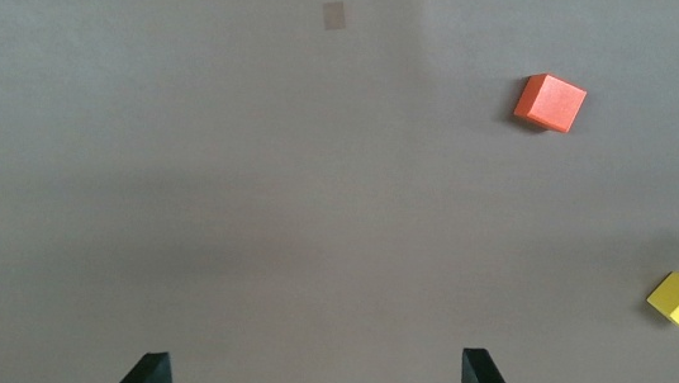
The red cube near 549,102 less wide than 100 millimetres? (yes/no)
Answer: yes
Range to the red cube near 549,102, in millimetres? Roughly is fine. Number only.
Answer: 521
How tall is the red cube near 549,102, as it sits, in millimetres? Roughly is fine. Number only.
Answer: 45
